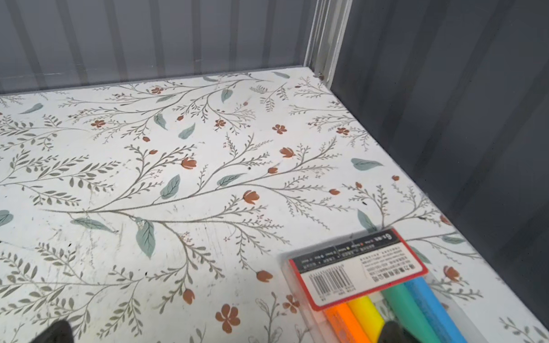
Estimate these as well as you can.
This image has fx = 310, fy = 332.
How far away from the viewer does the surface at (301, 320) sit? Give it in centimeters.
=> 21 centimeters
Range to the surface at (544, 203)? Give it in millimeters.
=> 270 millimeters
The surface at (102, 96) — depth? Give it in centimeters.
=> 37 centimeters
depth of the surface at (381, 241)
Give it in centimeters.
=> 25 centimeters
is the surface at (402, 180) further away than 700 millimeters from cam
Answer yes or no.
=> no
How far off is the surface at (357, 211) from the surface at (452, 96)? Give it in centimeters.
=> 14 centimeters
